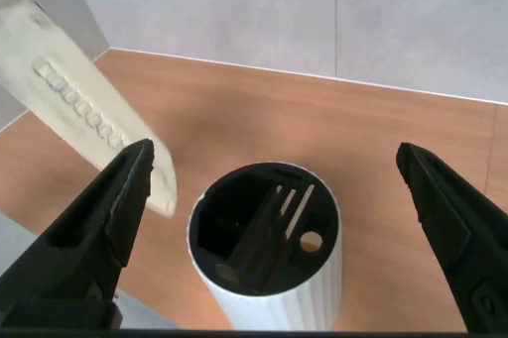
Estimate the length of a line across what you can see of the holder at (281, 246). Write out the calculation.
Real size ≈ 14.3 cm
Opposite edges: (189, 246), (340, 246)
Apparent size = 340 − 189 = 151 px
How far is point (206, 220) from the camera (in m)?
0.335
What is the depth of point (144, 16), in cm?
90.0
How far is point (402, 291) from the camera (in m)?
0.437
